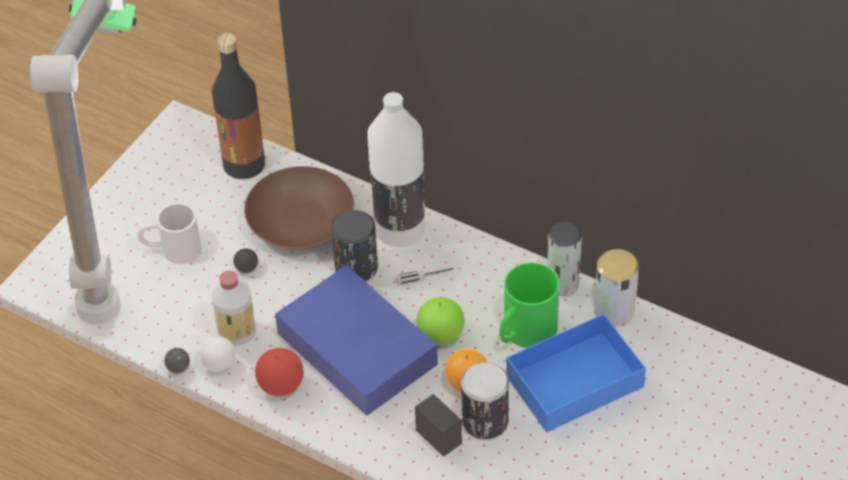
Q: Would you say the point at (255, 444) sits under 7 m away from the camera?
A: Yep.
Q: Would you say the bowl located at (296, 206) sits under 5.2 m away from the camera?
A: Yep.
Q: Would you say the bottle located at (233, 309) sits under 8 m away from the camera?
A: Yep.
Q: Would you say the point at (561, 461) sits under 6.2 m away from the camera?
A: Yep.
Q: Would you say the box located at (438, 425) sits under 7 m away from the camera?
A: Yep.
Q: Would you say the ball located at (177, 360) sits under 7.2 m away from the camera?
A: Yep.
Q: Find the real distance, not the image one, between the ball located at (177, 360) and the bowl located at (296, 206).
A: 0.40 m.
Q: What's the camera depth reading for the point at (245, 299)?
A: 3.22 m.
